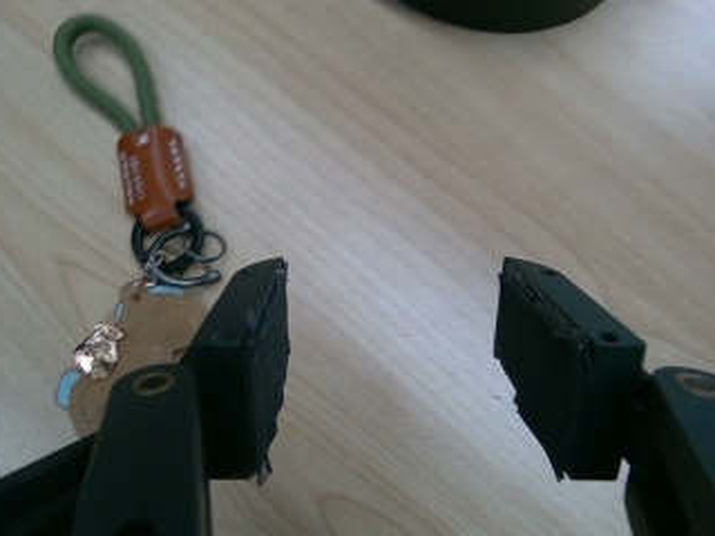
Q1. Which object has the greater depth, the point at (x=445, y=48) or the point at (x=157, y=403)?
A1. The point at (x=445, y=48).

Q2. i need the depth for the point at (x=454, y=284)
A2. 7 in.

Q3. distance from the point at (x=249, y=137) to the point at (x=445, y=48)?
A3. 4 in.

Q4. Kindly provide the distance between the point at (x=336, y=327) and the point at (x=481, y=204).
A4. 3 in.

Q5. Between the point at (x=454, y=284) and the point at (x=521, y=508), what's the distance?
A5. 3 in.

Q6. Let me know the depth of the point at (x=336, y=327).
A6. 7 in.

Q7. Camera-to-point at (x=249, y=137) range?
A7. 8 in.

